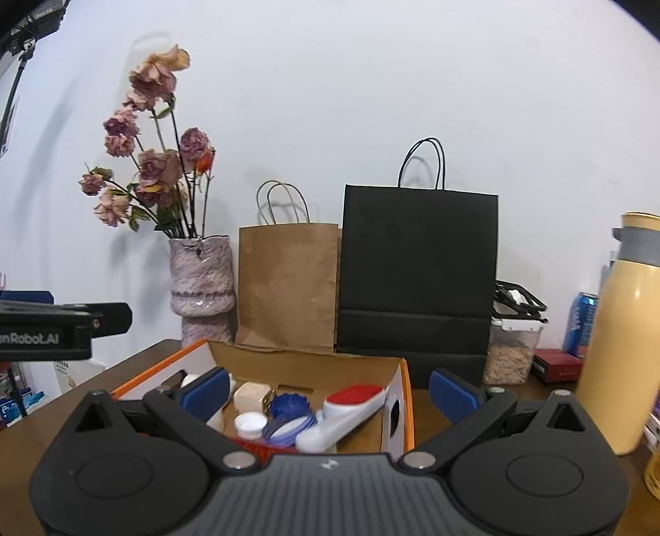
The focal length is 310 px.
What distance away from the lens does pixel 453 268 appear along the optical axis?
0.45m

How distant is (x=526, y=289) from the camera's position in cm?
53.4

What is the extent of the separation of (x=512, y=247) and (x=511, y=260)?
0.03 meters

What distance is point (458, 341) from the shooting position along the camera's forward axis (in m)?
0.46

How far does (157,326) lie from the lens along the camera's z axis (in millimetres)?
703

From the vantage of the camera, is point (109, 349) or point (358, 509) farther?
point (109, 349)

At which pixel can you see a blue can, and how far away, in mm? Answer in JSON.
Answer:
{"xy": [582, 324], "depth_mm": 475}

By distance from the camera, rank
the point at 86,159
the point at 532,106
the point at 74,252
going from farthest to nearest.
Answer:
the point at 74,252
the point at 86,159
the point at 532,106

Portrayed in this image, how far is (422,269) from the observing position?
1.501 ft

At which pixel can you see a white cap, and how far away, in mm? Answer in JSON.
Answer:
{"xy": [250, 423], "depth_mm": 343}

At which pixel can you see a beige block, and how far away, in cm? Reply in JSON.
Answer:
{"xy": [251, 395], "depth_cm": 38.5}

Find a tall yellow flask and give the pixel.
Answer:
(619,346)

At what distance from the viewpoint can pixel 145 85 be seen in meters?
0.28

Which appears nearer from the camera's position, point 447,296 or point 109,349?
point 447,296

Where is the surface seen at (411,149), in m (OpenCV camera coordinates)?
(0.150, -0.278, 0.510)

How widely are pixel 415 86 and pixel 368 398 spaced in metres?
0.58

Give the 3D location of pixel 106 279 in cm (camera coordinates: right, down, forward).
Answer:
(-65.5, -5.6, 71.5)

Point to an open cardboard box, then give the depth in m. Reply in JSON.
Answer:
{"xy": [305, 367], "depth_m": 0.461}

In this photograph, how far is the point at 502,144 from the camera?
48.5 cm

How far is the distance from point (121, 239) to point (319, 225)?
0.57 meters

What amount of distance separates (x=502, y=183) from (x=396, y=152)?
219 millimetres

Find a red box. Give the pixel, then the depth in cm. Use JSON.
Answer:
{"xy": [555, 365], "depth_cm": 44.5}

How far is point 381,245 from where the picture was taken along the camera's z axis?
0.47 metres
